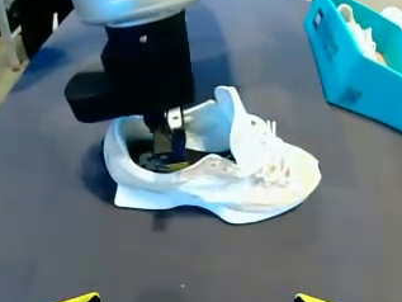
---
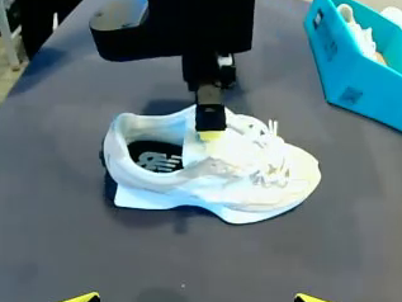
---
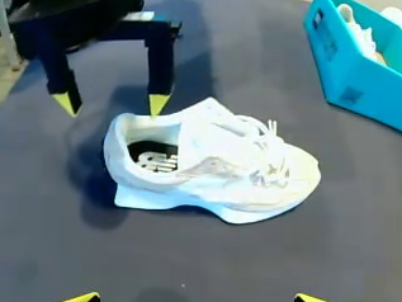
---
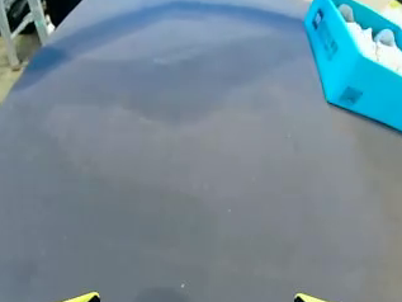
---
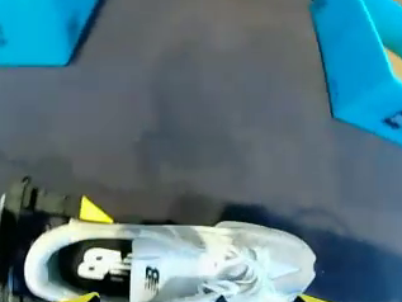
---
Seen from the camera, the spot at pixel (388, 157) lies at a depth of 16.6in.
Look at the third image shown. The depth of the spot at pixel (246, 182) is 11.8in.
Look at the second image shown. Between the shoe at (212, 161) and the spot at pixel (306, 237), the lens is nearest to the shoe at (212, 161).
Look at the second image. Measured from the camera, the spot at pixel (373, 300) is 11.9in away.
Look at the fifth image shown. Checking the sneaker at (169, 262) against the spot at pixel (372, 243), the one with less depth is the sneaker at (169, 262).
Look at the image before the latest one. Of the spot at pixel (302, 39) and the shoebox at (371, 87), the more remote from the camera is the spot at pixel (302, 39).
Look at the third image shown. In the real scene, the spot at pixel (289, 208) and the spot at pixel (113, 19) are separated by 13.1in, point to point.
